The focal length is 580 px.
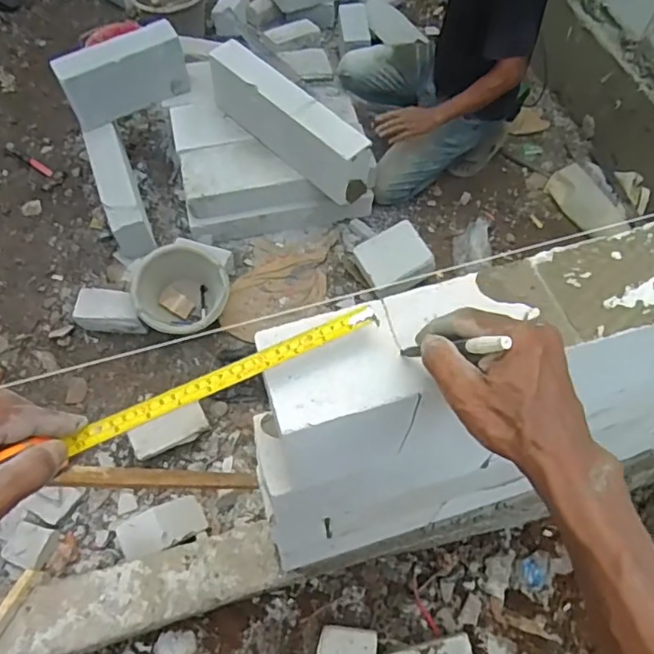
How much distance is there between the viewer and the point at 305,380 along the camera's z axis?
493 millimetres

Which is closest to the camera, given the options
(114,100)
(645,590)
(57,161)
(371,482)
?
(645,590)

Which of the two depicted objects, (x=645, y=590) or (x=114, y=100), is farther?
(x=114, y=100)

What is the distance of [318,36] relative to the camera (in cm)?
235.8

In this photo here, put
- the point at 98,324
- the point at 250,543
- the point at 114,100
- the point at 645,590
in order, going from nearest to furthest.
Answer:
the point at 645,590
the point at 250,543
the point at 98,324
the point at 114,100

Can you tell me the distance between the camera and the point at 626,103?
2.052 meters

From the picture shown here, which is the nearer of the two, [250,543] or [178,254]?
[250,543]

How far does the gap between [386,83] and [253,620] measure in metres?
1.694

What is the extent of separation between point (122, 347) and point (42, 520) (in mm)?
513

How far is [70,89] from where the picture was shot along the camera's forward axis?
177.9cm

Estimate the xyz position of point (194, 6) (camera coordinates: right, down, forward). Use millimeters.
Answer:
(-520, -1262, 2290)

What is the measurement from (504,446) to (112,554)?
1.428m

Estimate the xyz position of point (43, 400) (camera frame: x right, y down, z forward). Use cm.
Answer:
(-82.4, 21.2, 169.3)

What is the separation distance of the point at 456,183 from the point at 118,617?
5.666ft

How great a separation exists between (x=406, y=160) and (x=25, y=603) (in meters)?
1.596

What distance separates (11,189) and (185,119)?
69.9 centimetres

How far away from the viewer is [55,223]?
1.984m

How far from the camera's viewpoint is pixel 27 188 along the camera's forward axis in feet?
6.817

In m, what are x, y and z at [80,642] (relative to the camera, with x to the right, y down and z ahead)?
(-0.483, 0.620, 1.146)

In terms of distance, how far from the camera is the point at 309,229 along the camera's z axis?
6.380 ft

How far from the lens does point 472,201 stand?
2.099m

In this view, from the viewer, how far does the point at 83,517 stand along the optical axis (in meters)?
1.564
